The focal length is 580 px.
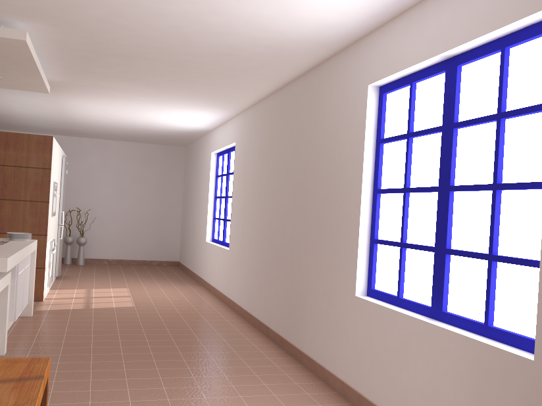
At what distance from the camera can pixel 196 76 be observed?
5.64m

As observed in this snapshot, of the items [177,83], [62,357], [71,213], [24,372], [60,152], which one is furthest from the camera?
[71,213]

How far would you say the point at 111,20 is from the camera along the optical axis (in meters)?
4.08

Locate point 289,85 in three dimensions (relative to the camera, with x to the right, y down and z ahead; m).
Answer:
(0.18, -1.13, 5.66)

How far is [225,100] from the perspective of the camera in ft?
22.1

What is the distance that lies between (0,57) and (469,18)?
371cm

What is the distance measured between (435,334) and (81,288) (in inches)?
254

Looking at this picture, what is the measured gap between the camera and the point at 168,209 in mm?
12188

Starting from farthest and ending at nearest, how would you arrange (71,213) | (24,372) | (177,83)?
(71,213) → (177,83) → (24,372)

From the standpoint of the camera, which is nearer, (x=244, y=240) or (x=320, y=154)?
(x=320, y=154)

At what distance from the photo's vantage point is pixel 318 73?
4909mm

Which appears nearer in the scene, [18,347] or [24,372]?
[24,372]

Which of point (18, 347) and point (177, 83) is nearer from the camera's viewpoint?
point (18, 347)

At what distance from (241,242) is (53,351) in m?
2.82

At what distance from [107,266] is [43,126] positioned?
2897mm

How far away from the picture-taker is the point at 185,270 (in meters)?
11.3

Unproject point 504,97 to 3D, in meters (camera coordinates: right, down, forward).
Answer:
(1.11, -0.50, 2.74)

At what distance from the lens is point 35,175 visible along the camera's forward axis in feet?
23.2

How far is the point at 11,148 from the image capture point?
23.0 feet

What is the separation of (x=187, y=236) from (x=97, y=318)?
200 inches

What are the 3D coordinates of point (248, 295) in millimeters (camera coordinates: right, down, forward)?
(-250, 1057, 6614)

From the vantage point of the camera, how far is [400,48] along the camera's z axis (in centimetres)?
355

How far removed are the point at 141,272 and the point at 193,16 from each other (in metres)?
7.53
